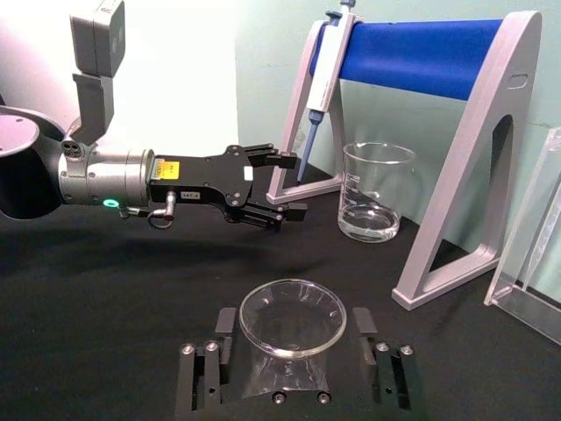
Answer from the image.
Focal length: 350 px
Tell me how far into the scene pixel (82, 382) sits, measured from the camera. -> Roughly 0.275 meters from the viewpoint.
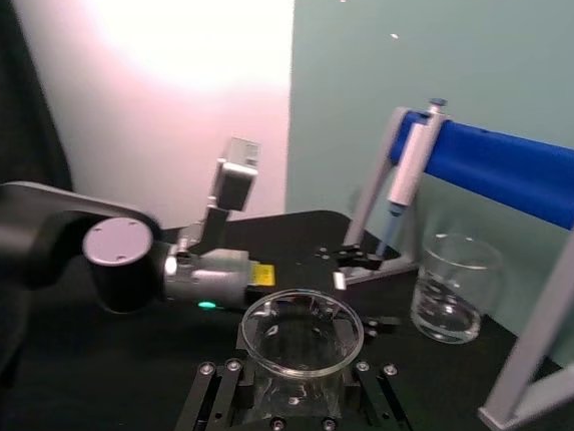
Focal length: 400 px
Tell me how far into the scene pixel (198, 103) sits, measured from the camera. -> Roughly 0.984 meters from the viewpoint.
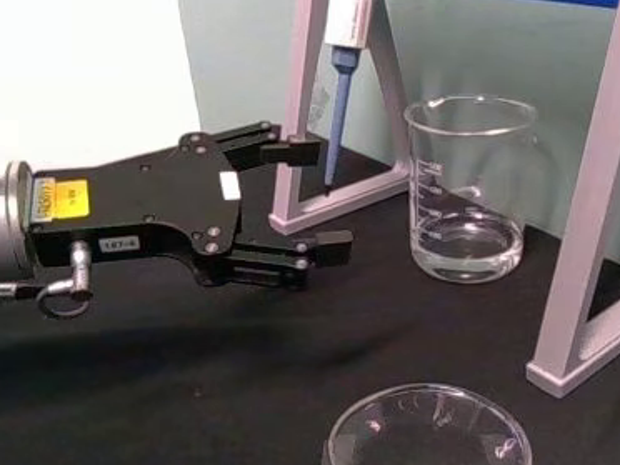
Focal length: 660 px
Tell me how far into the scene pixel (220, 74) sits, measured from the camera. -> Roughly 0.986 meters from the viewpoint.
